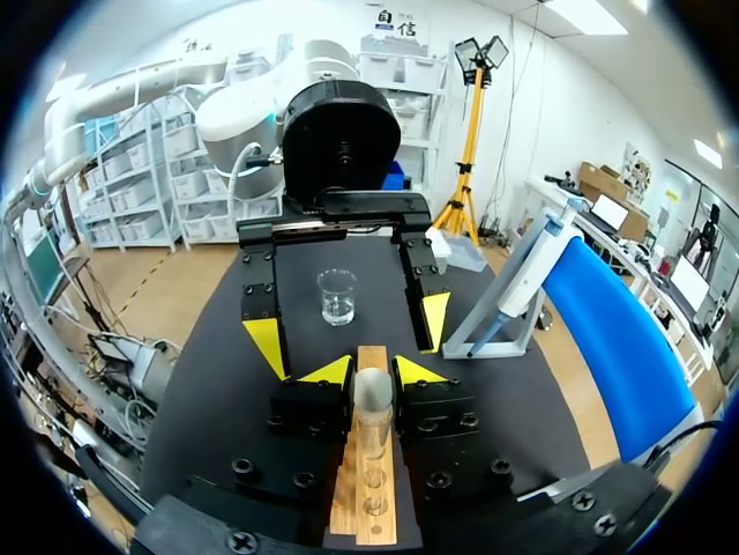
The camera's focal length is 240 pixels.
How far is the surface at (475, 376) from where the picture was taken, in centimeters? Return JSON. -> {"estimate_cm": 35.2}
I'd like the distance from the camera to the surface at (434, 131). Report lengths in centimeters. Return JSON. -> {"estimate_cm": 180.7}
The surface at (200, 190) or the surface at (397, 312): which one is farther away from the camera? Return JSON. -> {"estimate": "surface at (200, 190)"}
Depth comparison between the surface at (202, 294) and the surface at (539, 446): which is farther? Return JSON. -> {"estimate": "surface at (202, 294)"}
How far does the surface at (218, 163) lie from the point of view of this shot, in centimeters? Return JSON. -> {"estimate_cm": 24.1}
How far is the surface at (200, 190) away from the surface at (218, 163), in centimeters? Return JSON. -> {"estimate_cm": 207.3}
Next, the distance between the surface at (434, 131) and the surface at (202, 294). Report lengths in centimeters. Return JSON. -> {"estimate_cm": 229.5}
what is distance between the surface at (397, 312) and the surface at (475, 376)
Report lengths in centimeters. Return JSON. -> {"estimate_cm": 19.2}
